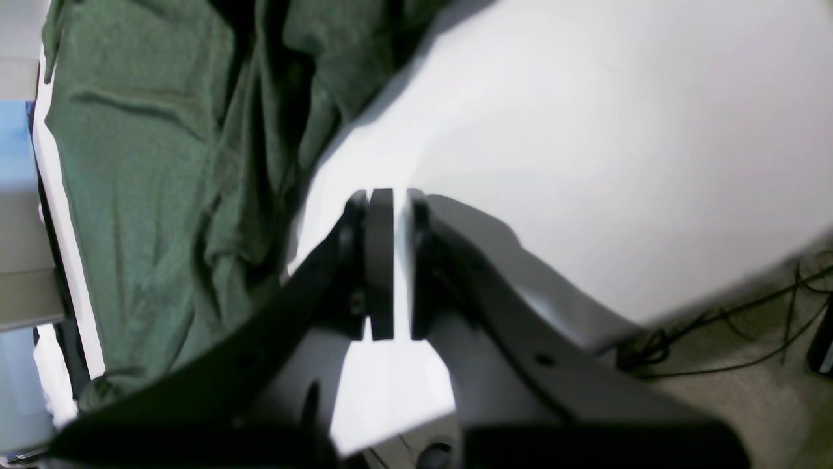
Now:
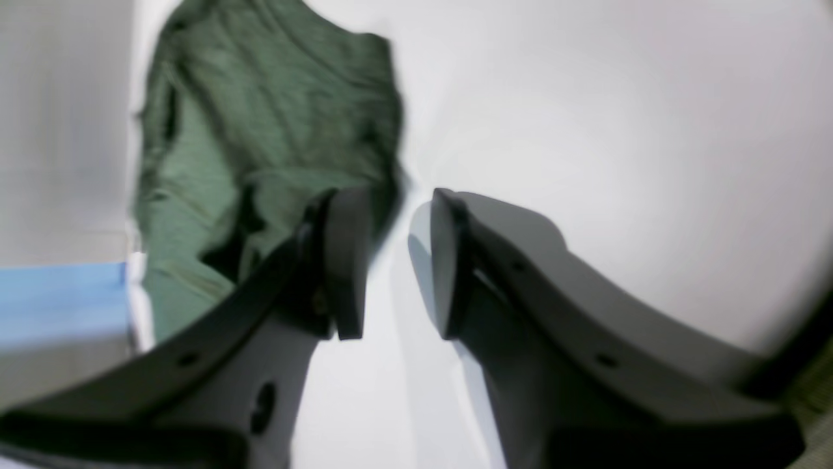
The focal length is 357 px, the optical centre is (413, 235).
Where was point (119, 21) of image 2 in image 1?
out of view
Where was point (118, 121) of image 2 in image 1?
out of view
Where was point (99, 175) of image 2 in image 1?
out of view
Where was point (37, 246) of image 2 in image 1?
out of view
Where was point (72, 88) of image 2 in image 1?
out of view
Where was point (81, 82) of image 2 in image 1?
out of view
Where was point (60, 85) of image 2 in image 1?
out of view
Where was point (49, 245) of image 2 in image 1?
out of view
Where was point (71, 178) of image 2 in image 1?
out of view
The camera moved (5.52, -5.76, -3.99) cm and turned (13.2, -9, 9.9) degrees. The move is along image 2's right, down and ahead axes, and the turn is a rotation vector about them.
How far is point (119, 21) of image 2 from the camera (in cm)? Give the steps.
In image 1: out of view, so can't triangulate
Depth ≈ 54.5 cm
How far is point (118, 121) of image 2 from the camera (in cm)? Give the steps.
In image 1: out of view, so can't triangulate
Depth ≈ 62.5 cm
